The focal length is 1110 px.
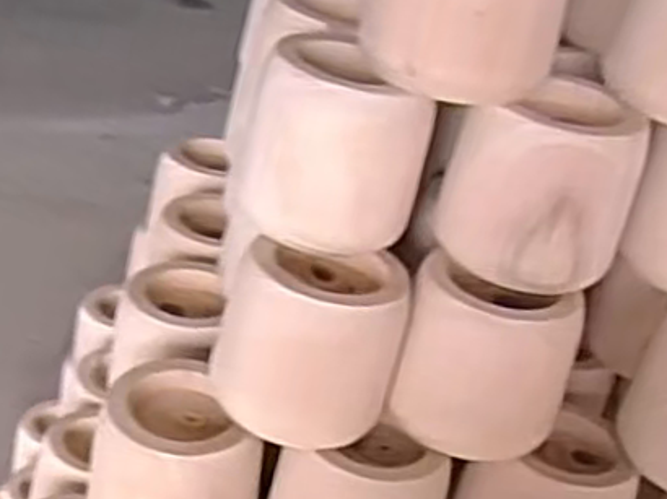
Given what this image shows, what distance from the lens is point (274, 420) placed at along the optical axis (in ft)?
2.666

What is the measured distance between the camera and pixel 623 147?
80.4cm

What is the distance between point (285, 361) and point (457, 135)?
0.208 metres

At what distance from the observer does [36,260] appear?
2.667 m

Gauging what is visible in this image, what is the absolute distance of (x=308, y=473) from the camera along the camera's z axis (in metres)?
0.865

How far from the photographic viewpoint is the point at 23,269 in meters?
2.610

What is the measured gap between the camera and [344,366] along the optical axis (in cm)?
80.3

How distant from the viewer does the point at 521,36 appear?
76.0 cm

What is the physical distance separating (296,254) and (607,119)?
242 millimetres

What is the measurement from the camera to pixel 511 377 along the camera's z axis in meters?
0.808

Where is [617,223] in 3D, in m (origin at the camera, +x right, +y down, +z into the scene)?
(0.206, -0.018, 0.837)

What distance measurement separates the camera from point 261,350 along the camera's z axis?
2.631ft

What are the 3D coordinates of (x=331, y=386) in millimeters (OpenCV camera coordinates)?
(-2, 100, 808)

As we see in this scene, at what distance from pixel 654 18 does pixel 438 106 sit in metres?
0.154

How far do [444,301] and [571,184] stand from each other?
0.389 ft

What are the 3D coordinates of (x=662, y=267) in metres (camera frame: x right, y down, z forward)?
(0.245, 0.015, 0.856)

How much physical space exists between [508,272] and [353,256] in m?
0.114

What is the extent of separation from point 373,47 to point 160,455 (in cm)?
32.5
